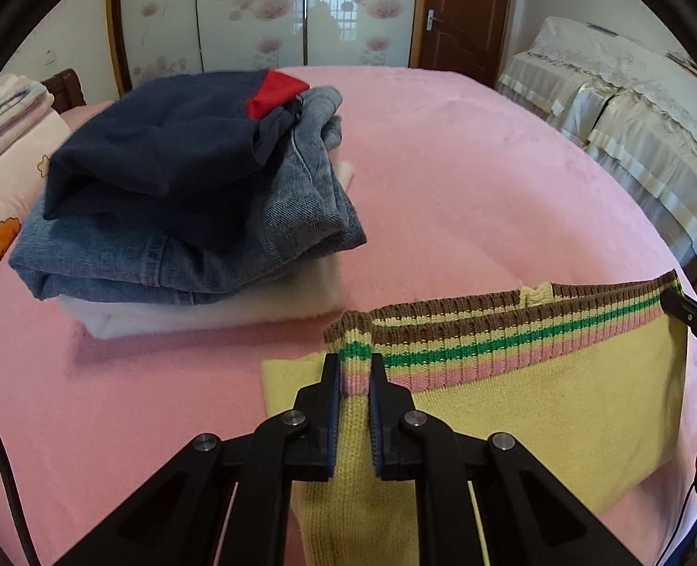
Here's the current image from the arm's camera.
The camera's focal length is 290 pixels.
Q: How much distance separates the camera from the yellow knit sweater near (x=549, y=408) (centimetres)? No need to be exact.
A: 11 cm or so.
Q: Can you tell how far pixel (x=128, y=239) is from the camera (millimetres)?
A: About 122 mm.
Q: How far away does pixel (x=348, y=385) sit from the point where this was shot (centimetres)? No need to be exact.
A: Its depth is about 11 cm.
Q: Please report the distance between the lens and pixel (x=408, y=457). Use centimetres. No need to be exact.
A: 6 cm from the camera.
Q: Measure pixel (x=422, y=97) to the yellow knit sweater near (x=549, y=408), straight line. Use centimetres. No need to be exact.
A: roughly 78 cm
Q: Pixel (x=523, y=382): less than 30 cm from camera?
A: Yep
